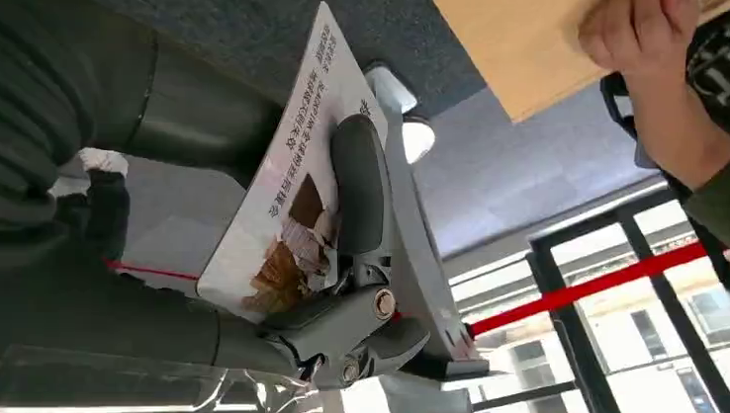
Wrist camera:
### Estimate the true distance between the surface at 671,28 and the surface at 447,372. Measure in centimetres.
Straight line: 75.9 centimetres.

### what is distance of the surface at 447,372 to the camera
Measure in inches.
It's 37.1 inches away.

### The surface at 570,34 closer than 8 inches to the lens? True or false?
False

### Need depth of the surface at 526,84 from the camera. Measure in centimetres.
About 53.2 centimetres from the camera.

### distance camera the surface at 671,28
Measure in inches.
Somewhere near 16.7 inches.

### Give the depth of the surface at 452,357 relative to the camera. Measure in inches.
Roughly 39.6 inches.

